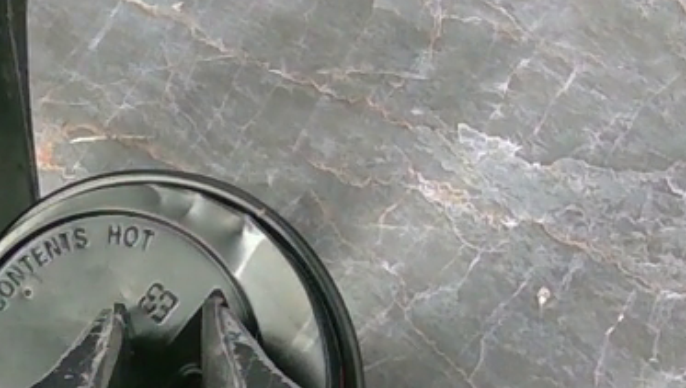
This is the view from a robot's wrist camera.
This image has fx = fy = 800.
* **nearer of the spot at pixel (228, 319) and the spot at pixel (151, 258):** the spot at pixel (228, 319)
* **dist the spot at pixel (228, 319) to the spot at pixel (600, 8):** 0.193 m
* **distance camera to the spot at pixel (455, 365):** 0.241 m
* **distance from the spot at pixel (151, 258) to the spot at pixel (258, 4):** 0.167 m
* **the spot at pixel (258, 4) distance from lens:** 0.300 m
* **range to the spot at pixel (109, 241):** 0.156 m
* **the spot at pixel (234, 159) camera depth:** 0.277 m
